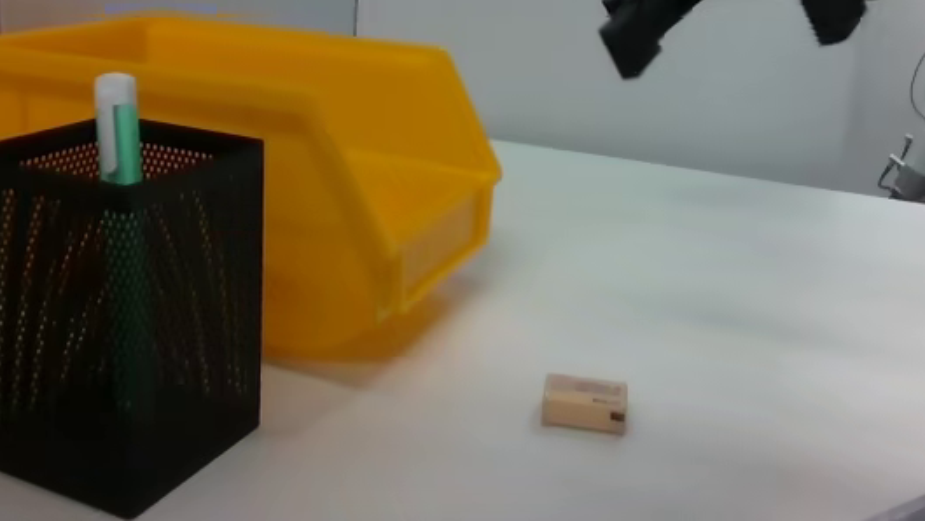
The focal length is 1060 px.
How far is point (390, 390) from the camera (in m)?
0.435
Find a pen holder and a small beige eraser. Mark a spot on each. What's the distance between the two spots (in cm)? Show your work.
Pen holder: pixel (116, 294), depth ~ 32.7 cm
Small beige eraser: pixel (577, 402), depth ~ 40.7 cm
Gap across the image ~ 16.2 cm
Depth gap = 40.7 - 32.7 = 8.0 cm
Total distance = sqrt(gap across the image**2 + depth gap**2) = sqrt(16.2**2 + 8.0**2) = 18.1 cm
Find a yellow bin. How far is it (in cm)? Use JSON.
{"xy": [383, 175], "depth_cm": 55.0}
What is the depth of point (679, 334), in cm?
50.6
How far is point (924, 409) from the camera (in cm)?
44.5
